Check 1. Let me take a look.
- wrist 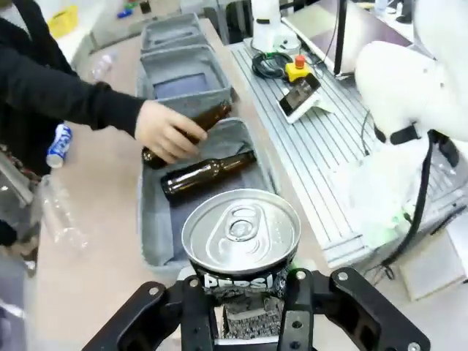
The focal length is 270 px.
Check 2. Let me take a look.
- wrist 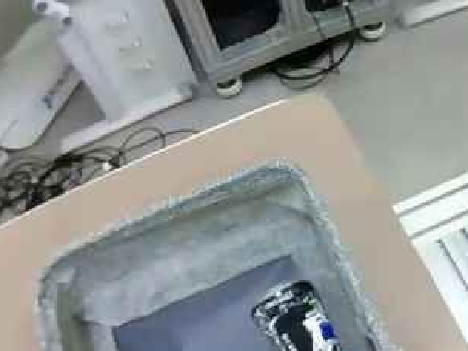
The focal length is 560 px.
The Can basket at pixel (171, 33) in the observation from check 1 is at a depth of 38 inches.
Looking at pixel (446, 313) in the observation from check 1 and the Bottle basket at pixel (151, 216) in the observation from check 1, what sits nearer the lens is the Bottle basket at pixel (151, 216) in the observation from check 1.
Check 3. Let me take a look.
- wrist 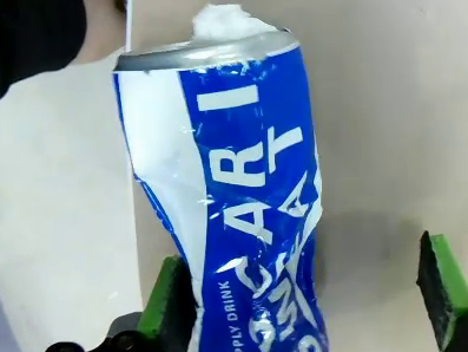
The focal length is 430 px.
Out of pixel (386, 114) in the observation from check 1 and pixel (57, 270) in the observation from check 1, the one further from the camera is pixel (57, 270) in the observation from check 1.
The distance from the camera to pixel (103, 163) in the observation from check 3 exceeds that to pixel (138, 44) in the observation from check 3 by 40 inches.
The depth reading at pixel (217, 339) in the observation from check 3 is 5 inches.
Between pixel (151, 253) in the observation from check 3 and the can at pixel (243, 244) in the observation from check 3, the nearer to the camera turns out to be the can at pixel (243, 244) in the observation from check 3.
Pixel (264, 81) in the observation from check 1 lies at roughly 37 inches from the camera.
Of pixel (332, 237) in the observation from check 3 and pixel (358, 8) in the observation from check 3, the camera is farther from pixel (332, 237) in the observation from check 3.
